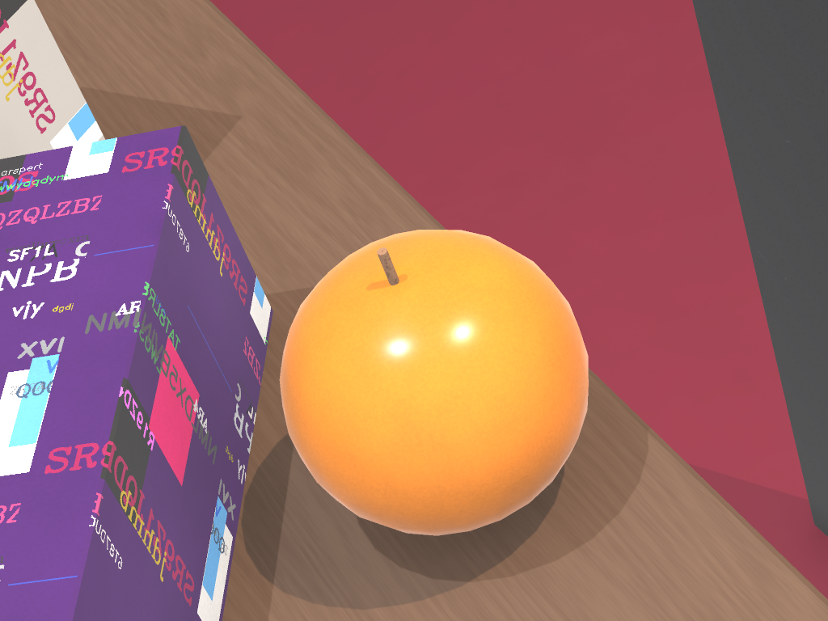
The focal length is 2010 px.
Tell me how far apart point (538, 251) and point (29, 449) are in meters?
1.217

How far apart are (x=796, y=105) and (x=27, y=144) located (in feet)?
1.785

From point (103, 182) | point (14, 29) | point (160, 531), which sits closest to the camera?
point (160, 531)

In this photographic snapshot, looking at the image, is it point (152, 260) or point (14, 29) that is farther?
point (14, 29)

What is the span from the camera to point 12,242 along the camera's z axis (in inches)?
20.67

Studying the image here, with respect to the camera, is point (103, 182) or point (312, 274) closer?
point (103, 182)

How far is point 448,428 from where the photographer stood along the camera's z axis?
465 millimetres

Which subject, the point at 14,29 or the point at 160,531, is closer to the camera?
the point at 160,531

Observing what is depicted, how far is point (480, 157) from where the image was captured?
5.818ft

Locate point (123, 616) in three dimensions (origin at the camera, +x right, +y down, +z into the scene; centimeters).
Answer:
(-6.5, 6.9, 45.3)

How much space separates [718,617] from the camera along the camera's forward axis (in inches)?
18.54

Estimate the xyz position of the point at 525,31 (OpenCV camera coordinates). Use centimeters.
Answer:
(10.4, -26.2, 188.5)

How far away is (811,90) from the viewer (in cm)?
101.7

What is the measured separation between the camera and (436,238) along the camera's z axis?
1.606 feet

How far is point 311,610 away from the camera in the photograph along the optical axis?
1.664ft

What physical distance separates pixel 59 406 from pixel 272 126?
20.2 centimetres

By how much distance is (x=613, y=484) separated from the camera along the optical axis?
0.508 m

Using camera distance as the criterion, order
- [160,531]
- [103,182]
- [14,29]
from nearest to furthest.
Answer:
[160,531]
[103,182]
[14,29]

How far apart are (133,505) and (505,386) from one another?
9.1cm

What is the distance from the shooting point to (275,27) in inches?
78.97

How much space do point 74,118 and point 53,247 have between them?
0.352ft

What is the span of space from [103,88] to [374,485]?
271 mm

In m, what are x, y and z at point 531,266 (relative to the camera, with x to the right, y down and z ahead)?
(0.029, -0.011, 0.492)
